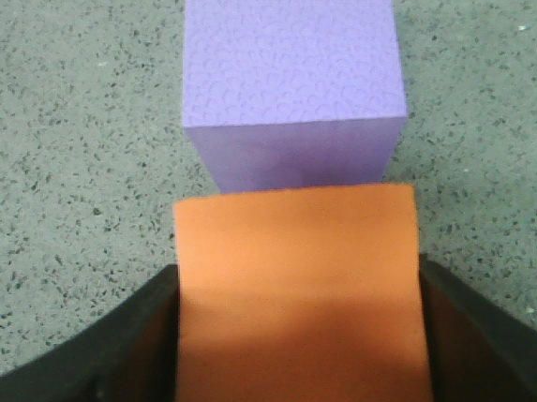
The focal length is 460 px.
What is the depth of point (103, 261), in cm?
17.1
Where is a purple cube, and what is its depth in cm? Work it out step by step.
Location: (294, 100)
Edge pixels: (184, 88), (403, 88)
Apparent size = 403 - 184 = 219 px
True size: about 6.0 cm
Depth = focal length * true size / apparent size = 460 * 6.0 / 219 = 12.6 cm
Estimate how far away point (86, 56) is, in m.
0.202
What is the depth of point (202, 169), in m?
0.183
